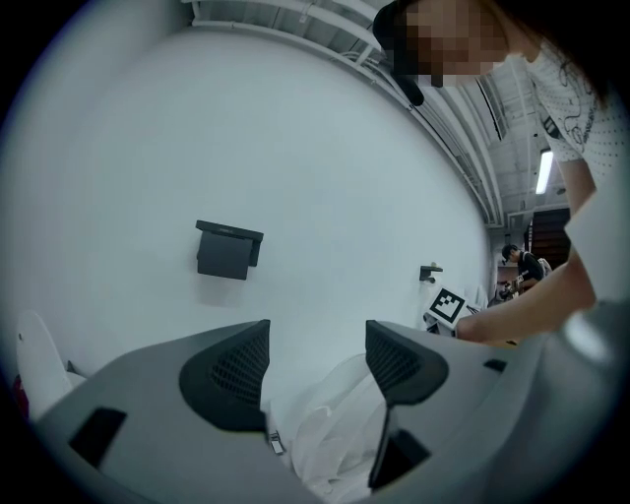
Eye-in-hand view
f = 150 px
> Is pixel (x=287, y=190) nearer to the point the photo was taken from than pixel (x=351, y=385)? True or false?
False.
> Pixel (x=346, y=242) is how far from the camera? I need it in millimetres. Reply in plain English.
About 610 mm from the camera.
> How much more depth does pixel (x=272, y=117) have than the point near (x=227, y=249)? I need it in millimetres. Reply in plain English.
Pixel (x=272, y=117) is farther by 145 mm.
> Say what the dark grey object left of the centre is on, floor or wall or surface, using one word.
surface
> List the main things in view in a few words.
gripper jaws, people, white surface, dark grey object, square marker, ceiling light
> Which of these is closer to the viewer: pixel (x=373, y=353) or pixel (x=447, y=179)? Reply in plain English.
Pixel (x=373, y=353) is nearer the lens.
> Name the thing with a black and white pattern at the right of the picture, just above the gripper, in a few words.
a square fiducial marker
